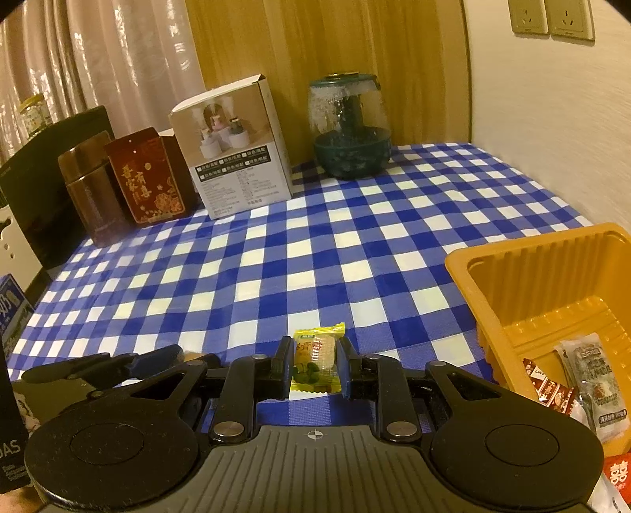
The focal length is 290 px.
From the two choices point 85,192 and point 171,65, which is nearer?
point 85,192

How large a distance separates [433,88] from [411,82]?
4.8 centimetres

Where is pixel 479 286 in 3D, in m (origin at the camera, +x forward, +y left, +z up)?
(0.178, -0.112, -0.009)

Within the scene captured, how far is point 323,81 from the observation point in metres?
0.362

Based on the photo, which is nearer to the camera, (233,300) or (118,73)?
(233,300)

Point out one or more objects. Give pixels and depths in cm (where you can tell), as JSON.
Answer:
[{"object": "red packet", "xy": [617, 474]}, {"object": "yellow-green wrapped snack", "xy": [315, 359], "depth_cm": 13.3}, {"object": "orange tray", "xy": [512, 276], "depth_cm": 17.6}]

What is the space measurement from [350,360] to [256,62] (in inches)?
19.64

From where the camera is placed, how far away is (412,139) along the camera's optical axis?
1.701 feet

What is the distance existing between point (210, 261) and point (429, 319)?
254 millimetres

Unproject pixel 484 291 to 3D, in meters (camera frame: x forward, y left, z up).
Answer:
(0.180, -0.117, -0.013)

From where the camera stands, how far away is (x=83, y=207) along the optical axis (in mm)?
392

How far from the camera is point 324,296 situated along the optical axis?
0.264m

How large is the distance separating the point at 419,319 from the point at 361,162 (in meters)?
0.280

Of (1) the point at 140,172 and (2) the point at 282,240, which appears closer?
(2) the point at 282,240

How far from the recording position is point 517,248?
0.170m

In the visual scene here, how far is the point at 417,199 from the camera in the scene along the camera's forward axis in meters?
0.365

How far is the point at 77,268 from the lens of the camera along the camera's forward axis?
15.81 inches

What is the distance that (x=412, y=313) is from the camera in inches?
9.02
